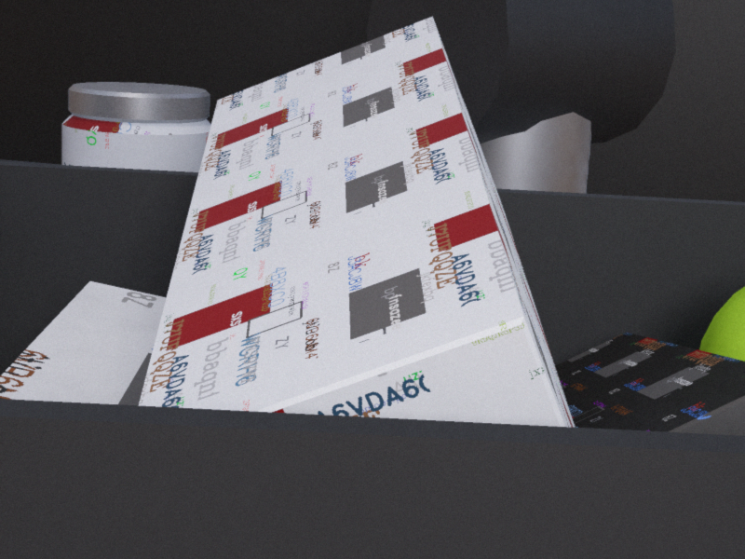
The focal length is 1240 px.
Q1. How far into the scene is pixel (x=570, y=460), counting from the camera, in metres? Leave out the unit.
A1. 0.185

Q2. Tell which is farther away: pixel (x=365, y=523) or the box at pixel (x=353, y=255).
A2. box at pixel (x=353, y=255)

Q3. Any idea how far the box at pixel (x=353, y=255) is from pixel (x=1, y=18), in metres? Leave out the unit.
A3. 1.096

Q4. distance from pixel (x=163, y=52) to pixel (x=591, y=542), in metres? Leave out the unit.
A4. 1.094

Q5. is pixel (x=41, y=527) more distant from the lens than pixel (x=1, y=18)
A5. No.

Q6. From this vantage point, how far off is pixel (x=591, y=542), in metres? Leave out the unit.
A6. 0.188

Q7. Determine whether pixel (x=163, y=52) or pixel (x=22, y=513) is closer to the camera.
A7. pixel (x=22, y=513)

